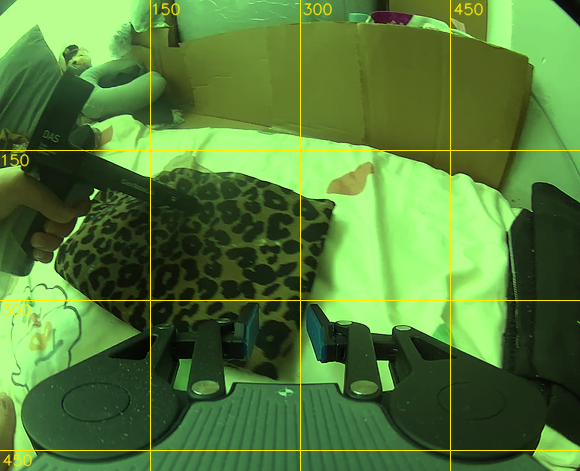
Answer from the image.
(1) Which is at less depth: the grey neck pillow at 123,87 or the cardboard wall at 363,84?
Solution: the cardboard wall
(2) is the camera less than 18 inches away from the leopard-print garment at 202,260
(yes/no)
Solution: yes
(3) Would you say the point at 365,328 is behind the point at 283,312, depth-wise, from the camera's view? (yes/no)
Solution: no
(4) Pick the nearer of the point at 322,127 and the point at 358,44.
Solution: the point at 358,44
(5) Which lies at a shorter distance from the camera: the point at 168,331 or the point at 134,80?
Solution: the point at 168,331
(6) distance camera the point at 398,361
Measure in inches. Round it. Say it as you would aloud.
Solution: three inches
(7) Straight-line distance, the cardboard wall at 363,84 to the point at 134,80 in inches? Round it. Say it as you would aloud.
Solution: twenty-four inches
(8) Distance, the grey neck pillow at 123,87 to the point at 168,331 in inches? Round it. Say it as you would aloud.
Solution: twenty-nine inches
